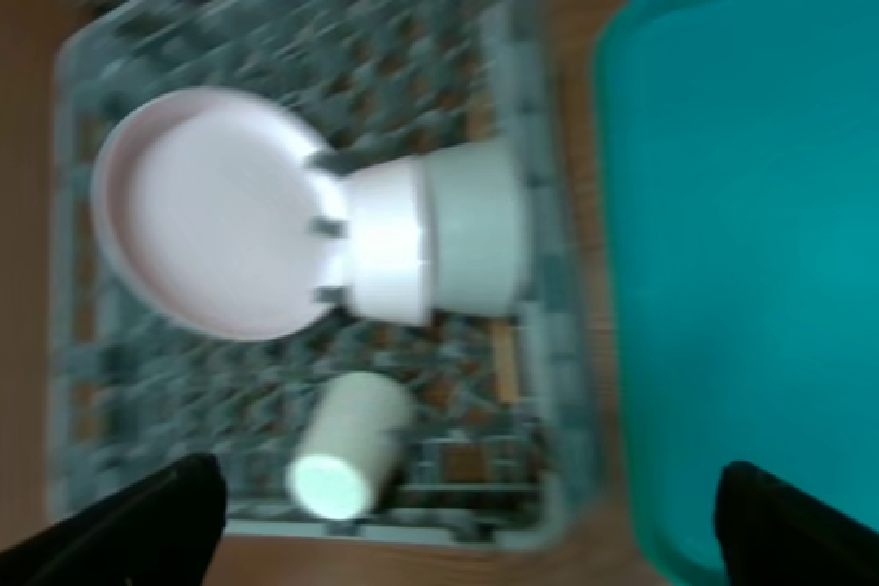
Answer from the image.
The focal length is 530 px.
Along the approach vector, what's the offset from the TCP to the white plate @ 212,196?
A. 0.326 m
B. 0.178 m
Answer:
A. 0.326 m
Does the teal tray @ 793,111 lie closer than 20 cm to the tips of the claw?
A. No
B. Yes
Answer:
A. No
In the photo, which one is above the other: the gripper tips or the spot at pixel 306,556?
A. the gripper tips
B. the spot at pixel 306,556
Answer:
A. the gripper tips
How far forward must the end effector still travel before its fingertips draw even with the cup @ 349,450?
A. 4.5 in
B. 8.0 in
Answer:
B. 8.0 in
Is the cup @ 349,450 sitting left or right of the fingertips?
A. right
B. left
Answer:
B. left
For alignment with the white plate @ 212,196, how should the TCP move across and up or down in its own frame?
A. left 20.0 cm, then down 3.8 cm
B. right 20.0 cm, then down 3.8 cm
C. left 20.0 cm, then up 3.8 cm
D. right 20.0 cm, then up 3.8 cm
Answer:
A. left 20.0 cm, then down 3.8 cm
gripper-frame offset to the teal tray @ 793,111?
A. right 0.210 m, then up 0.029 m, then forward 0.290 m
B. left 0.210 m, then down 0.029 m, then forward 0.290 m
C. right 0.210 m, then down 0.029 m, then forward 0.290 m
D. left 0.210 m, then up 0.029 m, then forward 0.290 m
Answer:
A. right 0.210 m, then up 0.029 m, then forward 0.290 m
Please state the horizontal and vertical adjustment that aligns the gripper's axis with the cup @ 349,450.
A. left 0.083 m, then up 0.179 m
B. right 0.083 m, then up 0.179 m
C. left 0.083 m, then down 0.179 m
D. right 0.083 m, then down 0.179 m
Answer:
C. left 0.083 m, then down 0.179 m
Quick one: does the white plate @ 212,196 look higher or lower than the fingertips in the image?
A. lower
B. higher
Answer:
B. higher
